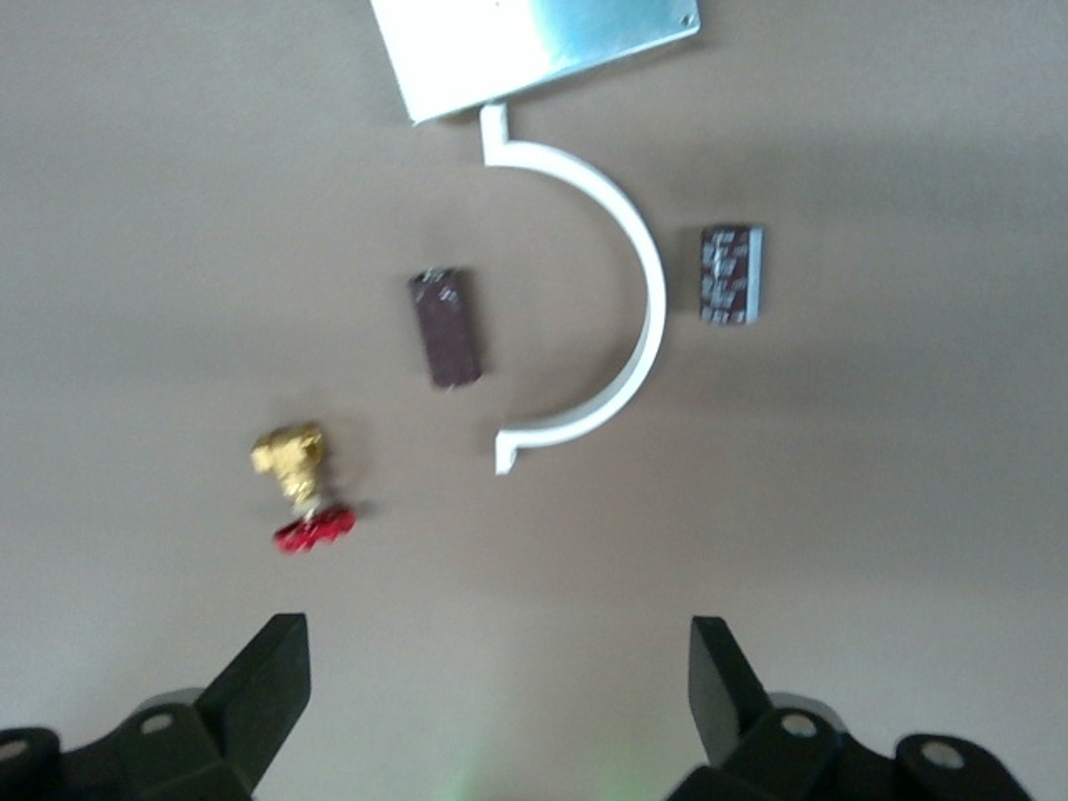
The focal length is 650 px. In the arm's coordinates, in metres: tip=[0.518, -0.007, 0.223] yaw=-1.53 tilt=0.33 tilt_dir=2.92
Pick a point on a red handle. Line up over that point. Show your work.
Red handle: at (314, 531)
Spot straight below the gripper: (554, 359)
Offset right in the image ~ -0.148 m
Offset up in the image ~ -0.105 m
Image right, in the arm's axes = (cos(yaw), sin(yaw)) = (cos(-1.53), sin(-1.53)) = (0.041, -0.999)
Image up, in the arm's axes = (-sin(yaw), cos(yaw)) = (0.999, 0.041)
Move = offset right * image right + offset up * image up = -0.148 * (0.041, -0.999) + (-0.105) * (0.999, 0.041) = (-0.111, 0.144) m
Target = tip + move = (0.518, -0.007) + (-0.111, 0.144) = (0.407, 0.137) m
Distance to move = sqrt((-0.111)**2 + 0.144**2) = 0.182 m
Lined up to begin with (within 0.02 m)? 0.182 >= 0.02, so no
